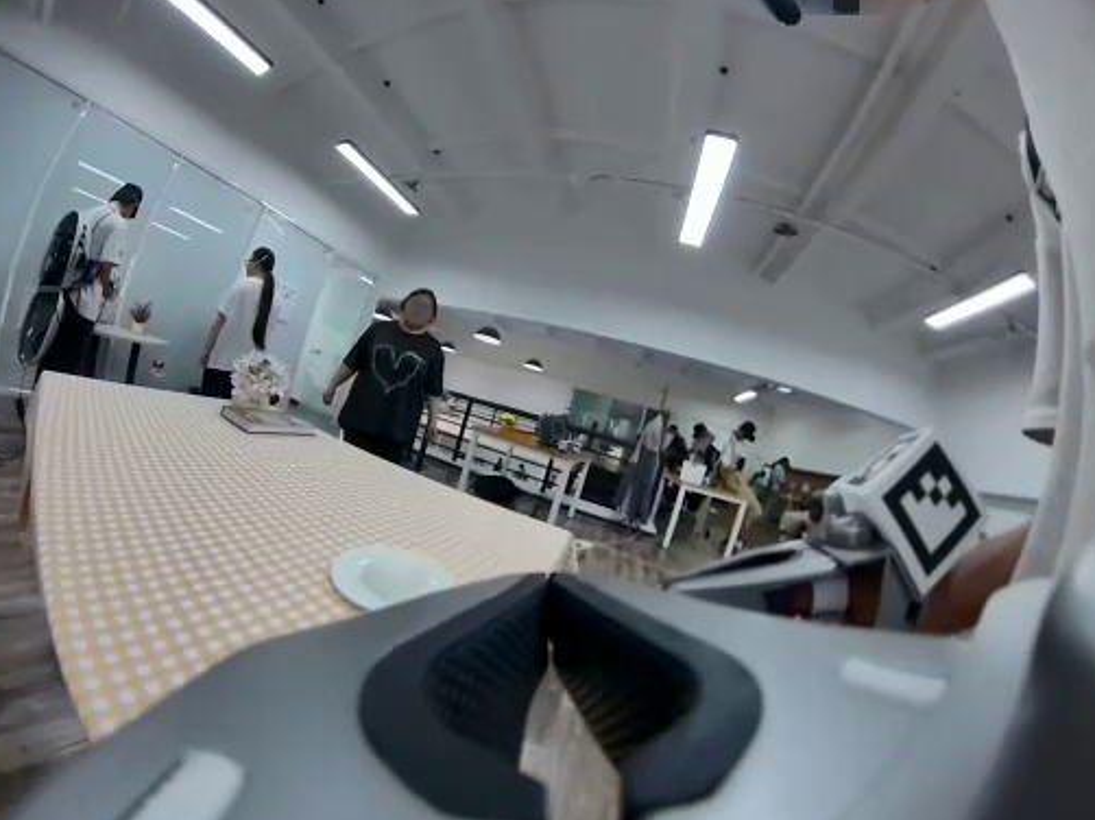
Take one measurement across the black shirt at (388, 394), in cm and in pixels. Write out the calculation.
Real size ≈ 59.0 cm
Edge pixels: (379, 435), (404, 333)
Size in pixels = sqrt((404 - 379)^2 + (435 - 333)^2) = 105 px
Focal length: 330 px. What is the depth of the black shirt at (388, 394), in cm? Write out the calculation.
Depth = focal length * real size / size in pixels = 330 * 59.0 / 105 = 185.4 cm
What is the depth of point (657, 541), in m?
3.341
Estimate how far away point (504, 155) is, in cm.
317.5
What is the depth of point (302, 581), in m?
0.298
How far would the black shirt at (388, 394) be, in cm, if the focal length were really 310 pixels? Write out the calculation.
Depth = focal length * real size / size in pixels = 310 * 59.0 / 105 = 174.2 cm
